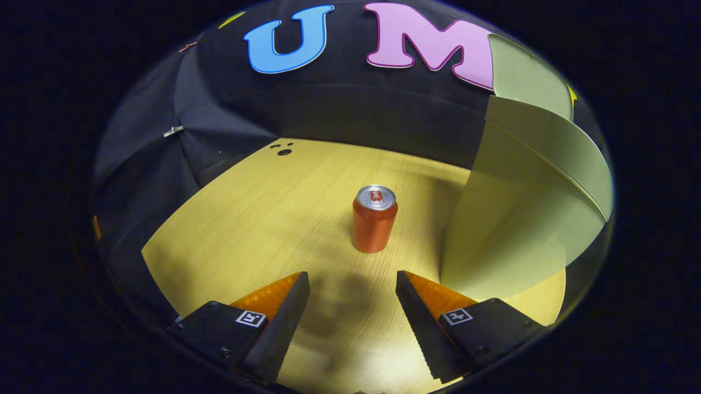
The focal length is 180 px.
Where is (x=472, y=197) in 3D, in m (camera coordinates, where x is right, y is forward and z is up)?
(0.172, 0.206, 0.008)

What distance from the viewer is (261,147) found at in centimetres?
66.3

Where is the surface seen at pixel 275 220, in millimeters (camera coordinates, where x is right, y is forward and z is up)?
(-156, 343, -42)

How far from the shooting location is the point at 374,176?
45.6cm

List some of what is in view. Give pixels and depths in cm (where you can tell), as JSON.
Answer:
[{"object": "pale green garbage bin", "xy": [509, 235]}, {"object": "orange pop can", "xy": [374, 219], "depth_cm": 22.8}, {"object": "wooden desktop", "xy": [263, 230], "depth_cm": 32.2}]

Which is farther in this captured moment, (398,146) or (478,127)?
(398,146)

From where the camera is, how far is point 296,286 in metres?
0.114

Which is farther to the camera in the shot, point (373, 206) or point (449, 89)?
point (449, 89)

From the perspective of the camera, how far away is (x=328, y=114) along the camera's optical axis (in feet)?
1.583

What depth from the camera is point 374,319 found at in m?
0.198

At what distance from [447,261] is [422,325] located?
190 mm

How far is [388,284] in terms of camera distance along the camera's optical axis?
0.242m

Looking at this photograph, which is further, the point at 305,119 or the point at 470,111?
the point at 305,119

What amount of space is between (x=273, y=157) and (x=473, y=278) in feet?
2.095

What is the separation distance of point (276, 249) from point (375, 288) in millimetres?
189

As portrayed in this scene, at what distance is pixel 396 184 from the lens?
1.414 ft

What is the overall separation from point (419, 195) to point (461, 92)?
0.323m

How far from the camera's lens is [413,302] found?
0.097 metres
